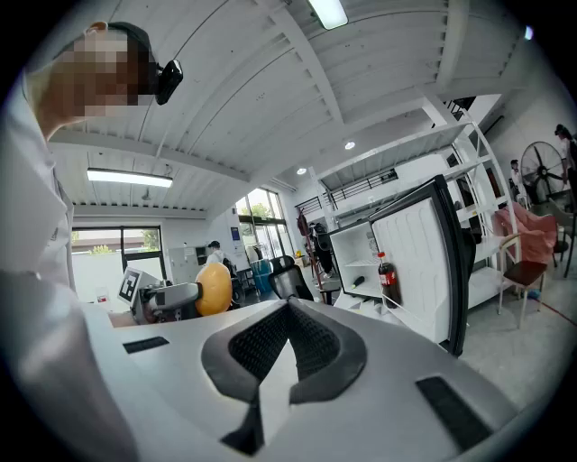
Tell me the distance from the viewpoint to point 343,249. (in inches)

Approximately 36.8 inches

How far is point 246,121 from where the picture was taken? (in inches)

Approximately 55.3 inches

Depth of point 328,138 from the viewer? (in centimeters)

Approximately 176.2 centimeters

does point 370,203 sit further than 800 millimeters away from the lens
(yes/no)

Yes

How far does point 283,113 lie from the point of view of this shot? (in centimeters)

Approximately 142.6 centimeters

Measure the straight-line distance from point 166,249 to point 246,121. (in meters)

Approximately 3.031 meters

